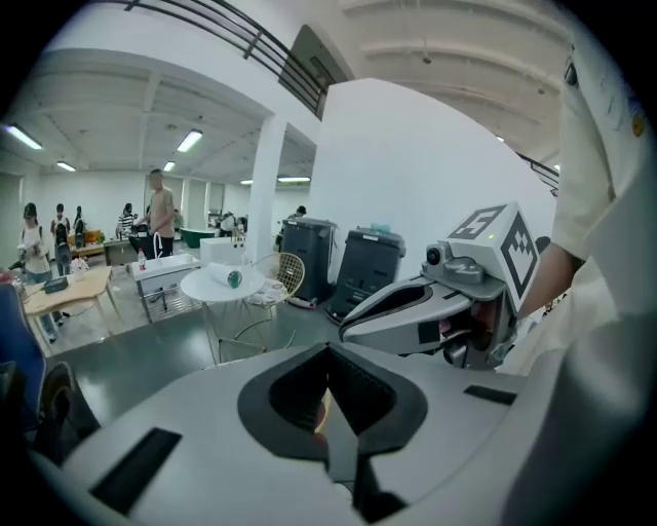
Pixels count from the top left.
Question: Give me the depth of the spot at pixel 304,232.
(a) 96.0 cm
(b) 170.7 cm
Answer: b

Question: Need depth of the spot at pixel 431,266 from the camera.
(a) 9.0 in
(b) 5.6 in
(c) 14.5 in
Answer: b

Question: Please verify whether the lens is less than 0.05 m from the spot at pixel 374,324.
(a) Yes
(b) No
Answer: b

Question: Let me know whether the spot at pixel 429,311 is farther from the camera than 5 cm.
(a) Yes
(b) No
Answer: a

